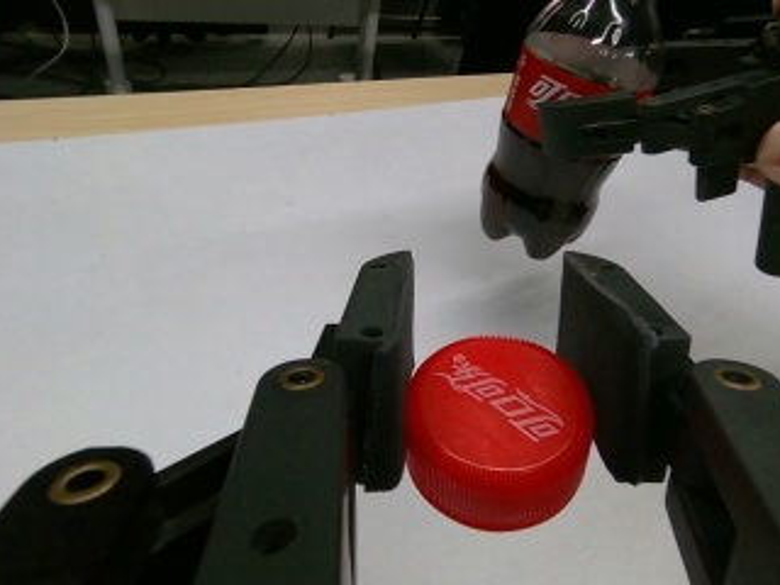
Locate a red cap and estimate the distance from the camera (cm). (500, 432), 8.0 centimetres
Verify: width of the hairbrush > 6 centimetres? not in this picture
